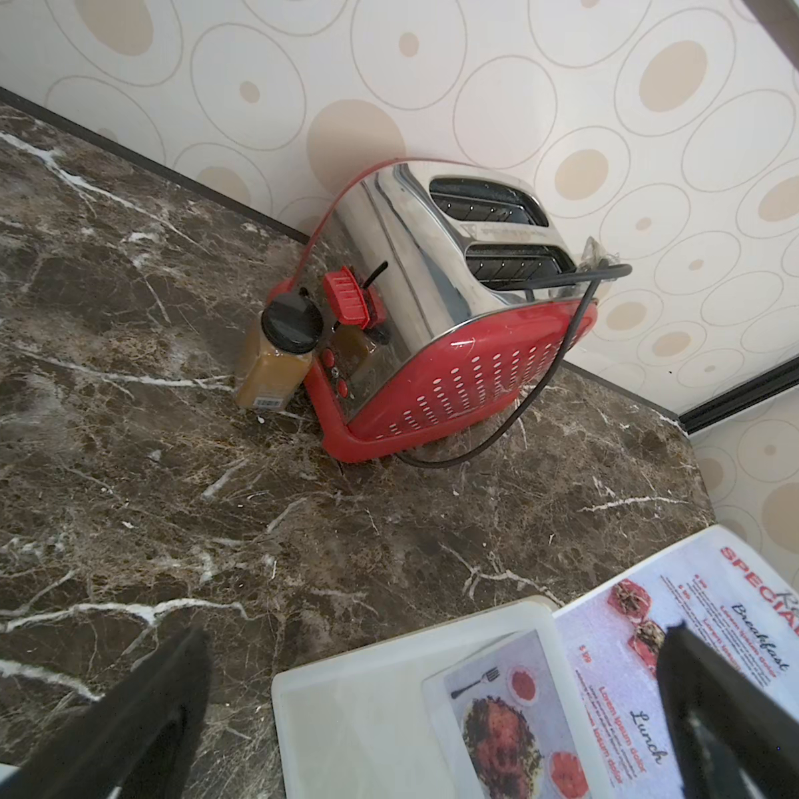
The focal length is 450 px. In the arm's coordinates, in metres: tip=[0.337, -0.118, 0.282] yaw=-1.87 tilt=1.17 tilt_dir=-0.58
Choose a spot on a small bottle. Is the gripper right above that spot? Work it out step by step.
Small bottle: pixel (284, 337)
Where the gripper would land: (200, 708)
Gap right in the picture ≈ -0.019 m, after correcting for the viewing angle (in raw pixels, the point is right of the landing spot)
Gap up in the picture ≈ 0.204 m
Picture right, in the arm's axes = (cos(yaw), sin(yaw)) = (cos(-1.87), sin(-1.87)) = (-0.295, -0.956)
Picture up, in the arm's axes = (-sin(yaw), cos(yaw)) = (0.956, -0.295)
Move = gap right * picture right + gap up * picture up = -0.019 * (-0.295, -0.956) + 0.204 * (0.956, -0.295) = (0.201, -0.042) m
Target = tip + move = (0.337, -0.118) + (0.201, -0.042) = (0.538, -0.160) m
Length of the move = sqrt(0.201^2 + (-0.042)^2) = 0.205 m
Lined up (within 0.02 m)? 0.205 >= 0.02, so no
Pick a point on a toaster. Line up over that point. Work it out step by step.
Toaster: pixel (435, 256)
Where the gripper would land: (200, 708)
Gap right in the picture ≈ 0.054 m
Gap up in the picture ≈ 0.246 m
Picture right, in the arm's axes = (cos(yaw), sin(yaw)) = (cos(-1.87), sin(-1.87)) = (-0.295, -0.956)
Picture up, in the arm's axes = (-sin(yaw), cos(yaw)) = (0.956, -0.295)
Move = gap right * picture right + gap up * picture up = 0.054 * (-0.295, -0.956) + 0.246 * (0.956, -0.295) = (0.219, -0.124) m
Target = tip + move = (0.337, -0.118) + (0.219, -0.124) = (0.556, -0.242) m
Length of the move = sqrt(0.219^2 + (-0.124)^2) = 0.252 m
Lined up before moving (within 0.02 m)? 0.252 >= 0.02, so no
